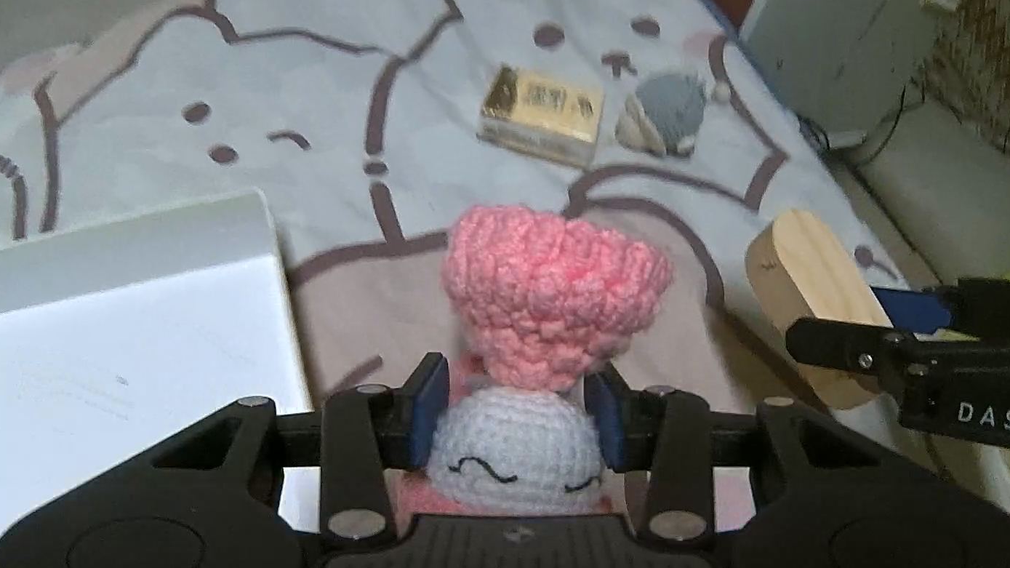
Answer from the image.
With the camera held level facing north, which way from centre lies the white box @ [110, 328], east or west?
West.
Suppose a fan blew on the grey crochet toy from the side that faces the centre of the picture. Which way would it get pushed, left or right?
Right.
